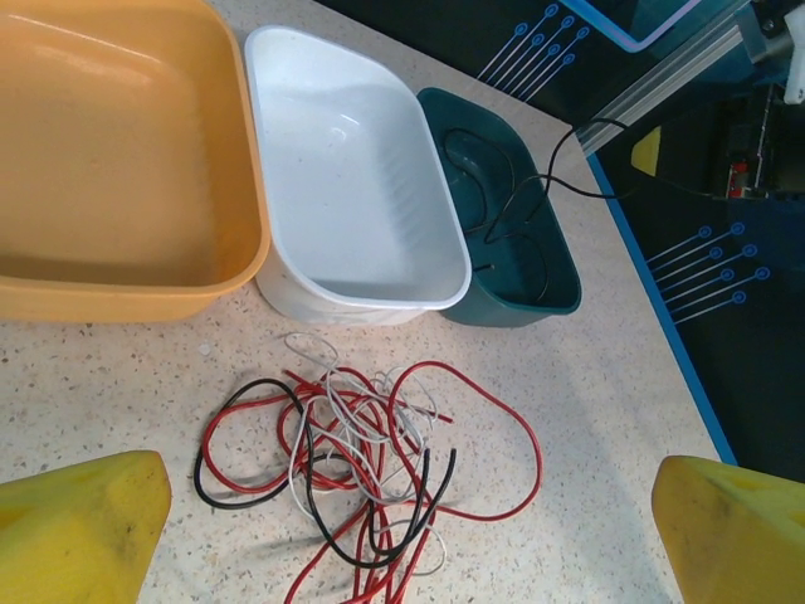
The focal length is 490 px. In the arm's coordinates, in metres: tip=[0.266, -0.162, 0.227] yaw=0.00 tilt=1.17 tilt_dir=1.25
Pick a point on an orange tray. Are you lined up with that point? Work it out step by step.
Orange tray: pixel (132, 204)
Going straight down, the gripper lands at: (148, 566)
Gap right in the picture ≈ -0.068 m
Gap up in the picture ≈ 0.201 m
Picture right, in the arm's axes = (cos(yaw), sin(yaw)) = (cos(0.00), sin(0.00)) = (1.000, 0.000)
Picture up, in the arm's axes = (-sin(yaw), cos(yaw)) = (0.000, 1.000)
Move = gap right × picture right + gap up × picture up = -0.068 × (1.000, 0.000) + 0.201 × (0.000, 1.000) = (-0.068, 0.201) m
Goal = tip + move = (0.266, -0.162) + (-0.068, 0.201) = (0.198, 0.039) m
Distance to move = √((-0.068)² + 0.201²) = 0.212 m
Lined up (within 0.02 m)? 0.212 ≥ 0.02, so no
